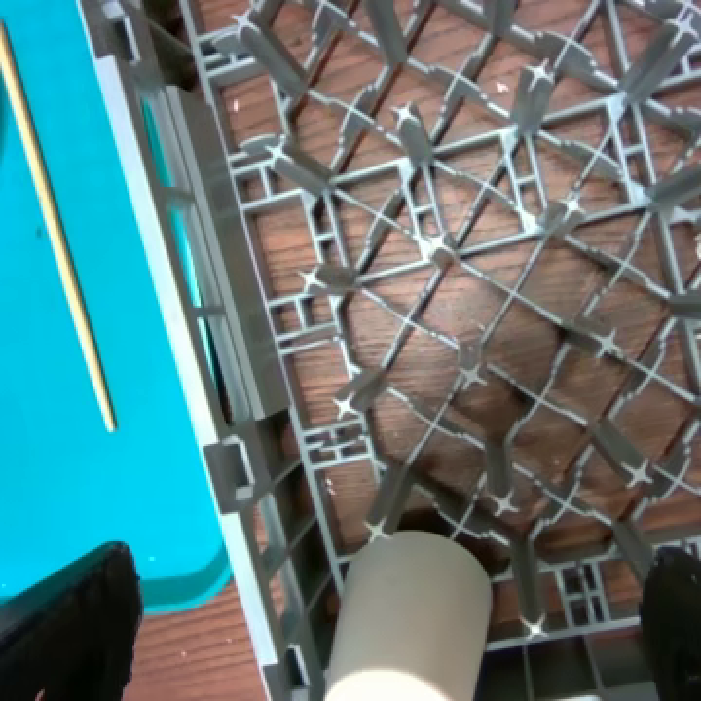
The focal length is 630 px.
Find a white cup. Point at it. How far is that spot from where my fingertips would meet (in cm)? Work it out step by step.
Where the fingertips would meet: at (386, 579), depth ≈ 9.5 cm
White cup: at (404, 608), depth ≈ 27.2 cm
Forward = object depth - fingertip depth = 27.2 - 9.5 = 17.7 cm
Right of the fingertips ≈ 0.7 cm
Down from the fingertips ≈ 7.8 cm
Distance = √(forward² + right² + down²) = √(17.7² + 0.7² + 7.8²) = 19.4 cm
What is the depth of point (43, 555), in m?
0.381
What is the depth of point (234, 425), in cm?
28.2
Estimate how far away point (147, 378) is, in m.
0.361
